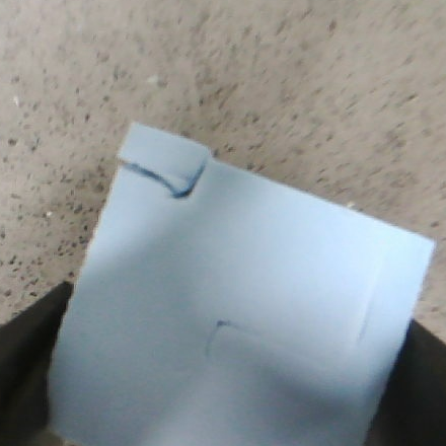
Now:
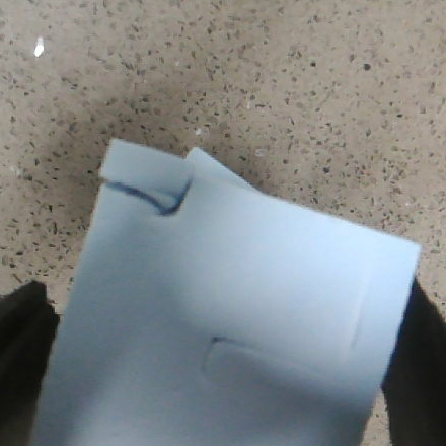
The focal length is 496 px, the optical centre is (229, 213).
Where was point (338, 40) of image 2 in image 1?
out of view
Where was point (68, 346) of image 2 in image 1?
moved
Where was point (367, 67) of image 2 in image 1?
out of view
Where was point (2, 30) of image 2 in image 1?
out of view
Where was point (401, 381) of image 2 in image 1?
on the gripper
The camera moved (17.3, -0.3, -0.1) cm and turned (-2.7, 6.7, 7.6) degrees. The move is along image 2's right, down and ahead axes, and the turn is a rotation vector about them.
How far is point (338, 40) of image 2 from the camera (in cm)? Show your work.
Match in image 1: out of view, so can't triangulate
Estimated depth ≈ 21.3 cm
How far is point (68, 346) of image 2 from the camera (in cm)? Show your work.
Match in image 1: it moved, so can't triangulate
Estimated depth ≈ 8.8 cm
